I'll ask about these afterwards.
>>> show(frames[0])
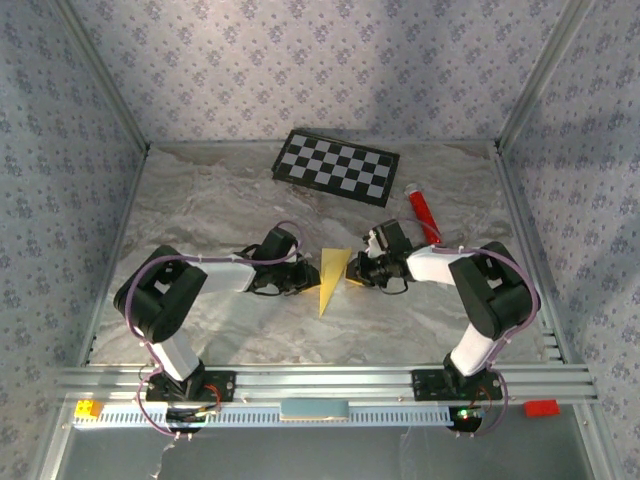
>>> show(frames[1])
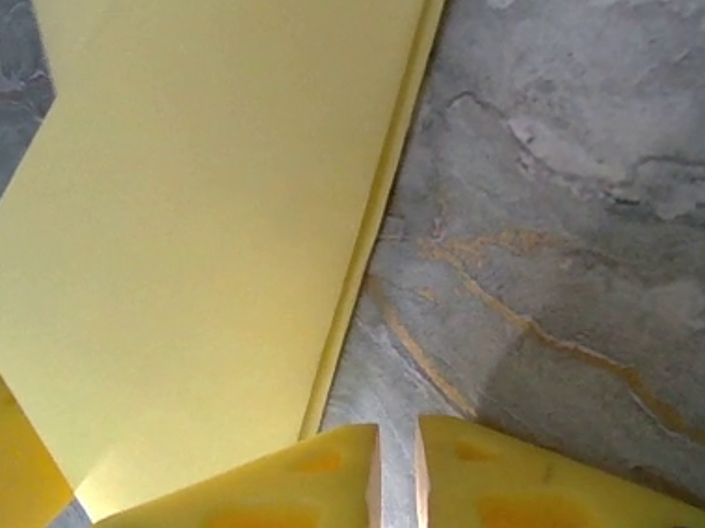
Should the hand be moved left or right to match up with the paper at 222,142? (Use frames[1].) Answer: left
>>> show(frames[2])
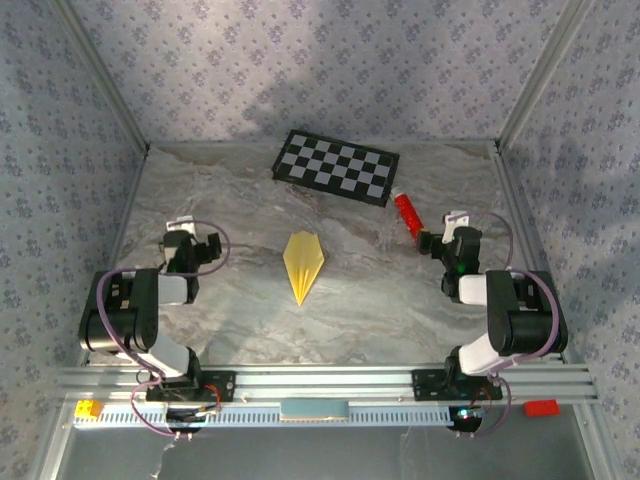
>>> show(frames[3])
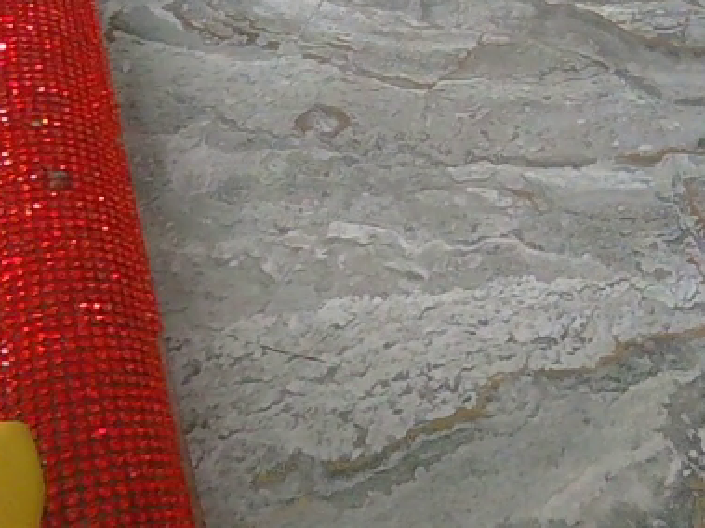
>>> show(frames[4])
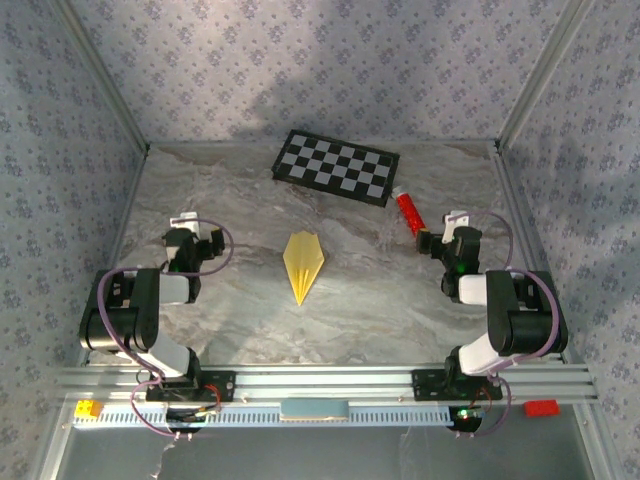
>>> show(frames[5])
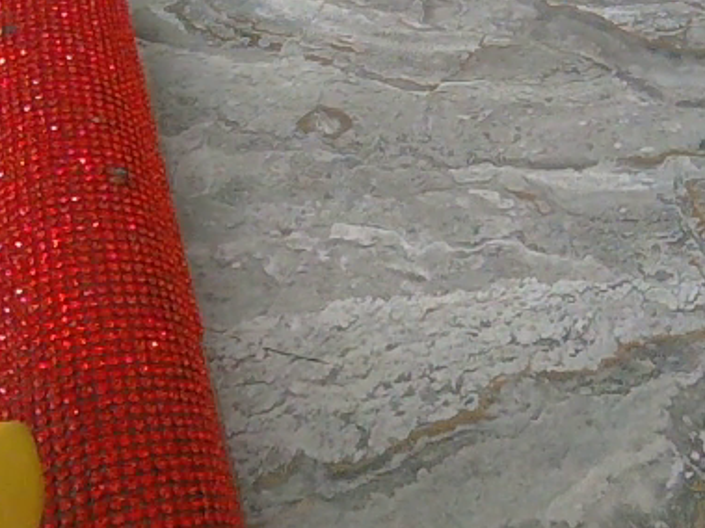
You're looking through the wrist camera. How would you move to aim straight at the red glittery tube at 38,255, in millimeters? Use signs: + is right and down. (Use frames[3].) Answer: -67, -1
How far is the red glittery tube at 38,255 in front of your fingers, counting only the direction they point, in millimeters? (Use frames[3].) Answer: 47
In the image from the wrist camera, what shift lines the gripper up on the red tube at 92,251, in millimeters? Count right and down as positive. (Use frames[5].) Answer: -56, -3
